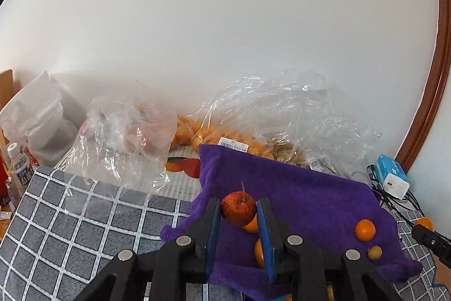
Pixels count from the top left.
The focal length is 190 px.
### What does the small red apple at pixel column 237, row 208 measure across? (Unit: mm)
About 23 millimetres

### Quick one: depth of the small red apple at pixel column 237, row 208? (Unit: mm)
About 116 millimetres

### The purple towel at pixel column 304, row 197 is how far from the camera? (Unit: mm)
About 324 millimetres

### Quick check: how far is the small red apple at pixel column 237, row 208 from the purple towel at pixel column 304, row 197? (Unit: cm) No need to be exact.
About 24 centimetres

